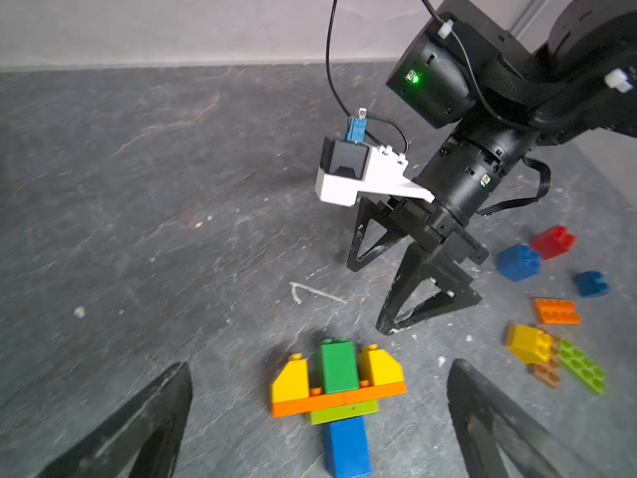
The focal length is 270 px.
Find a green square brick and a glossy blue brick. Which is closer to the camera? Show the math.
Green square brick: pixel (337, 357), depth ≈ 25.4 cm
Glossy blue brick: pixel (589, 281), depth ≈ 40.2 cm
Comparison: 25.4 < 40.2
Answer: green square brick
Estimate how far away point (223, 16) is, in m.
0.425
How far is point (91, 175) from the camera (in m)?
0.310
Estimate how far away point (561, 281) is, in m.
0.414
